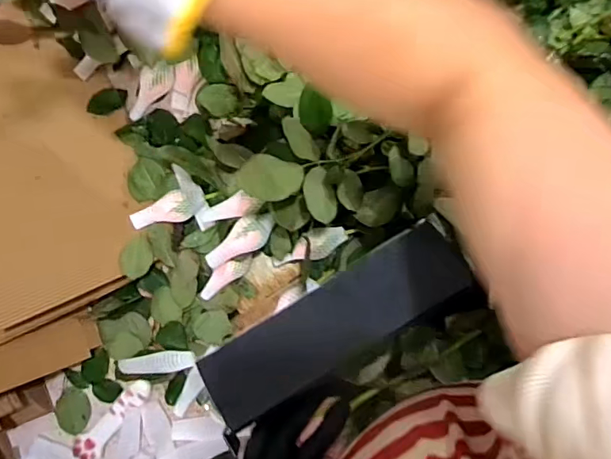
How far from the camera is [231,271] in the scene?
0.507 metres

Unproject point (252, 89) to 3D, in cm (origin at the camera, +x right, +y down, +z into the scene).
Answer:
(-6.3, -16.6, 55.0)

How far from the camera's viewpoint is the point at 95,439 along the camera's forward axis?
53.3cm

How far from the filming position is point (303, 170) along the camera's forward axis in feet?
1.413

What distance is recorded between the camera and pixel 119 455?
53.9cm

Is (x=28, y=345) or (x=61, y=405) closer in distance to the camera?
(x=28, y=345)

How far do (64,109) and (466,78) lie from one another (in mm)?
474

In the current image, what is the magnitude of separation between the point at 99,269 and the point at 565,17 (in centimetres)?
62.3

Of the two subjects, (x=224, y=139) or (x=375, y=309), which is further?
(x=224, y=139)

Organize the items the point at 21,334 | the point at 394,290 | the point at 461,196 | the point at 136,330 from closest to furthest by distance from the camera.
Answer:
the point at 461,196, the point at 394,290, the point at 21,334, the point at 136,330

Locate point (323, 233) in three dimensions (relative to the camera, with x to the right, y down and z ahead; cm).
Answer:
(1.9, 0.4, 49.2)

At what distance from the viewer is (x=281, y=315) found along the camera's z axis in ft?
1.180

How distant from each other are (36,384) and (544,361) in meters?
0.566

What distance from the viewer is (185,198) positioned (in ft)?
1.705

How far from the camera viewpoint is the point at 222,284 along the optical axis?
0.514 m

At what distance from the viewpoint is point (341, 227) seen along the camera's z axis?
496mm

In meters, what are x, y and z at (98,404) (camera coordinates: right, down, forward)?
(-0.244, 0.207, 0.555)

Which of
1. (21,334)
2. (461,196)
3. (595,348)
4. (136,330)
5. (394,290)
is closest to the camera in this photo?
(595,348)

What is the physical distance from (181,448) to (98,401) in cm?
11.3

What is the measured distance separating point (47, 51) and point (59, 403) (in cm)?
41.4

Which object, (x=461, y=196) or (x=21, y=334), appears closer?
(x=461, y=196)

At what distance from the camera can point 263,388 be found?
35.9cm

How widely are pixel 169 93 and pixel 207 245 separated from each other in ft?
0.623
